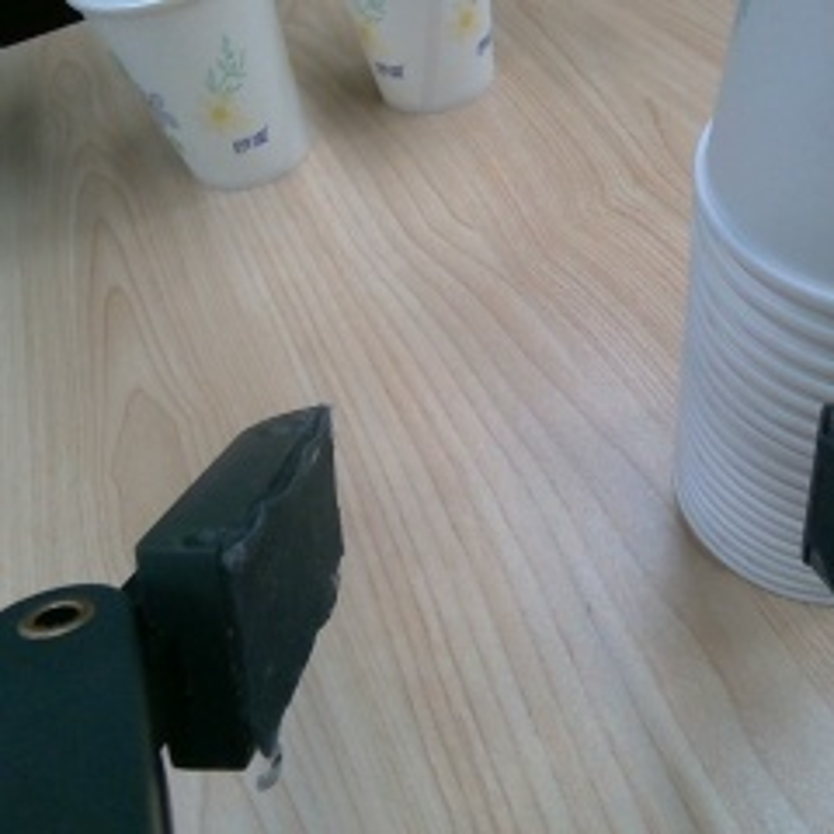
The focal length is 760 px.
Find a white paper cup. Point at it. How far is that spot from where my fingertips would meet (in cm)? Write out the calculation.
Where the fingertips would meet: pixel (572, 460), depth ≈ 11.2 cm
White paper cup: pixel (425, 36), depth ≈ 30.0 cm
Ahead = object depth - fingertip depth = 30.0 - 11.2 = 18.8 cm
Right of the fingertips ≈ -4.4 cm
Down from the fingertips ≈ -15.8 cm
Total distance = sqrt(ahead^2 + right^2 + down^2) = sqrt(18.8^2 + (-4.4)^2 + (-15.8)^2) = 24.9 cm
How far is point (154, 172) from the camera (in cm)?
33.2
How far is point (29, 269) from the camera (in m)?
0.303
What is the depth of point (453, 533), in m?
0.203
